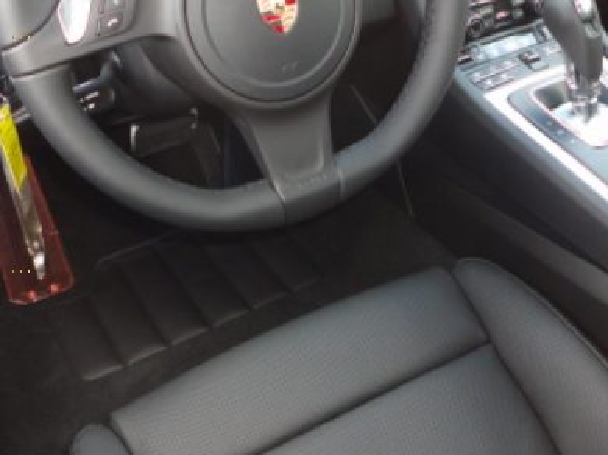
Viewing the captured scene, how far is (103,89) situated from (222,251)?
631mm

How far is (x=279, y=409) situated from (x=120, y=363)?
0.50 metres

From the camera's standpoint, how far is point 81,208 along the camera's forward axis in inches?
78.2

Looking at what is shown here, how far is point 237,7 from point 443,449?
0.61m

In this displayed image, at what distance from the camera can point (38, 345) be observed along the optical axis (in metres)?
1.82

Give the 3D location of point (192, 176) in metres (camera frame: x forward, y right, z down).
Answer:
(2.01, -0.21, -0.10)

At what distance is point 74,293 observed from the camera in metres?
1.89

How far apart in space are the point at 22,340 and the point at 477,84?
891 mm

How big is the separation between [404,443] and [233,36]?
56 cm

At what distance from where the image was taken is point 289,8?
118cm

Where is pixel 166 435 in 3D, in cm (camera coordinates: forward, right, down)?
(133, -17, 26)

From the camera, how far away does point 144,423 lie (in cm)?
135

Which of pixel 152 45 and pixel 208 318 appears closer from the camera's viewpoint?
pixel 152 45

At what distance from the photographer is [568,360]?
1387 mm

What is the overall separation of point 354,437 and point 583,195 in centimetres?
46

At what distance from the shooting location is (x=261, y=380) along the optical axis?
138 cm

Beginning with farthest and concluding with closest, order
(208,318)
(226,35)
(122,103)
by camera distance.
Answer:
1. (208,318)
2. (122,103)
3. (226,35)

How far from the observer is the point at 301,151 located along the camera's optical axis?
4.13 ft

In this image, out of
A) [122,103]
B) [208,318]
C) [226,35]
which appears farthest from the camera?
[208,318]

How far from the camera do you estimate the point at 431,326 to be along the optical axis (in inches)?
56.8

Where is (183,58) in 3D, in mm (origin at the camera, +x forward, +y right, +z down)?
(1177, -137, -191)

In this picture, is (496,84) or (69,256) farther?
(69,256)

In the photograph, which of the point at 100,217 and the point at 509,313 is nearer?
the point at 509,313
